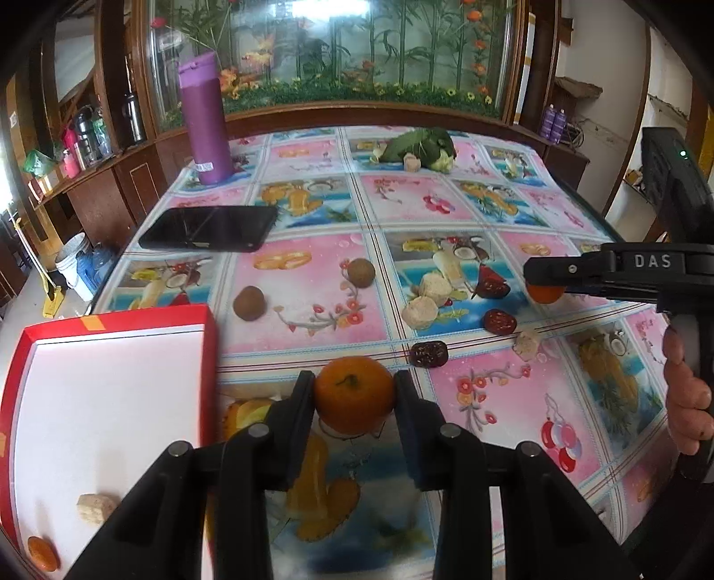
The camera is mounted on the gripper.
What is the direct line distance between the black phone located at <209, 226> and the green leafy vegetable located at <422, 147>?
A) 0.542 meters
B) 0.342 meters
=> B
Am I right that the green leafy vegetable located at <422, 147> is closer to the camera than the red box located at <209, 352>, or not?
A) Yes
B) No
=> B
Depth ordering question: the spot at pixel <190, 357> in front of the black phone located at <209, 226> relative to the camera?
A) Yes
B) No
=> A
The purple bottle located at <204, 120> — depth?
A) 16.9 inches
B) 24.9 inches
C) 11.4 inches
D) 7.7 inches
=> C
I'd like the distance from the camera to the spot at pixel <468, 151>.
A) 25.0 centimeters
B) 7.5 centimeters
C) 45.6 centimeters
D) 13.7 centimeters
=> C
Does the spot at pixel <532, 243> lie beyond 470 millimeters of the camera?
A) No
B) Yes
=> A
